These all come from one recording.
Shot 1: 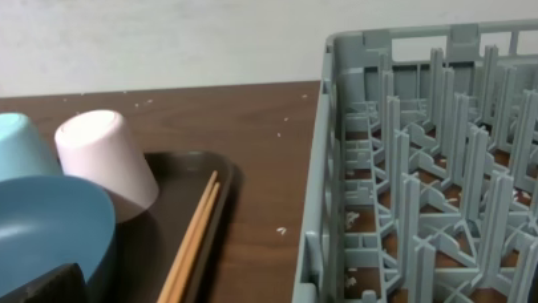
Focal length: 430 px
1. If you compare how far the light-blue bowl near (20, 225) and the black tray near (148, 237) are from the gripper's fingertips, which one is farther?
light-blue bowl
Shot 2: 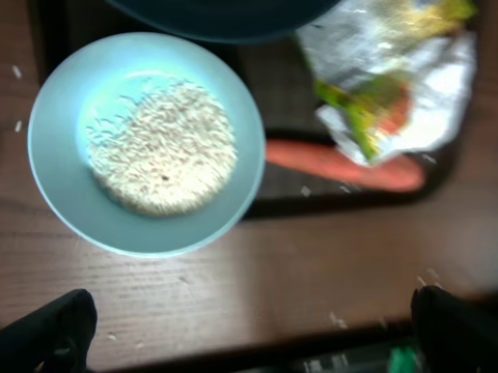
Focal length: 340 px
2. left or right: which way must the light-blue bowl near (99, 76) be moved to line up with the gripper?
right
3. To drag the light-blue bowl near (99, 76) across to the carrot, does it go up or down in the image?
down
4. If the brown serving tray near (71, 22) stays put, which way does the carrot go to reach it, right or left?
left
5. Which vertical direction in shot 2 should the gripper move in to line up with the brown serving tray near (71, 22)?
up
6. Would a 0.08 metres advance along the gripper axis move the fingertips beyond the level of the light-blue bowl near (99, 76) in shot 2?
no
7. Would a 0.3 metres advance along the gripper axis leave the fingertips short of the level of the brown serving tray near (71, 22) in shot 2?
no
